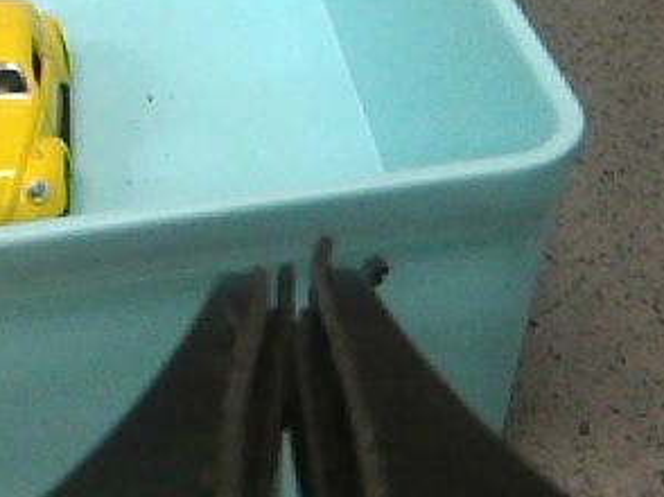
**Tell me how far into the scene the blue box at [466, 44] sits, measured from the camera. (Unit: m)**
Depth: 0.238 metres.

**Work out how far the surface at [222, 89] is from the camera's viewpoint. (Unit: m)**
Close to 0.368 metres.

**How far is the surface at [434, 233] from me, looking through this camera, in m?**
0.191 metres or so.

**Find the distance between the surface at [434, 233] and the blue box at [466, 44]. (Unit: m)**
Roughly 0.063 metres in a straight line.

